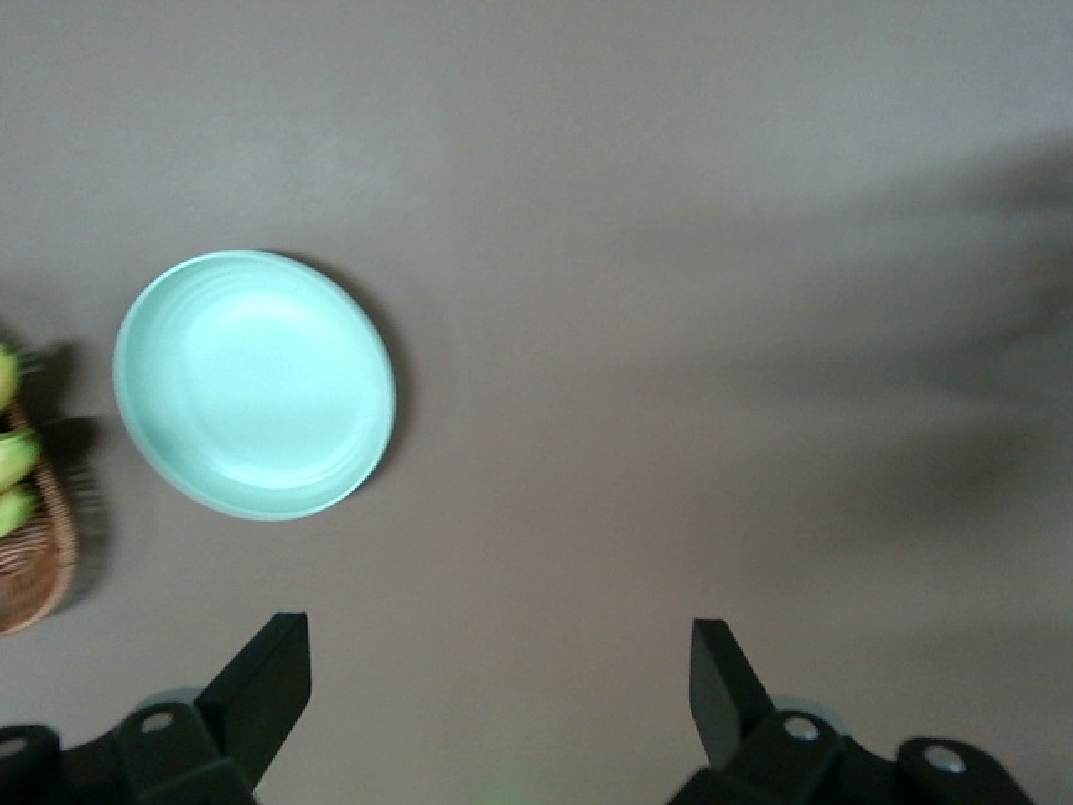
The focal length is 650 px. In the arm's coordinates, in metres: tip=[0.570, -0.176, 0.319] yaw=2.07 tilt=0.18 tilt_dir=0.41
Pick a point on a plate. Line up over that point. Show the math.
Plate: at (255, 386)
Spot straight below the gripper: (533, 377)
Offset right in the picture ~ -0.207 m
Offset up in the picture ~ -0.002 m
Picture right, in the arm's axes = (cos(yaw), sin(yaw)) = (cos(2.07), sin(2.07)) = (-0.479, 0.878)
Picture up, in the arm's axes = (-sin(yaw), cos(yaw)) = (-0.878, -0.479)
Move = offset right * picture right + offset up * picture up = -0.207 * (-0.479, 0.878) + (-0.002) * (-0.878, -0.479) = (0.101, -0.181) m
New position = tip + move = (0.570, -0.176) + (0.101, -0.181) = (0.671, -0.357) m
Distance to move = sqrt(0.101**2 + (-0.181)**2) = 0.207 m
Lined up already (within 0.02 m)? 0.207 >= 0.02, so no
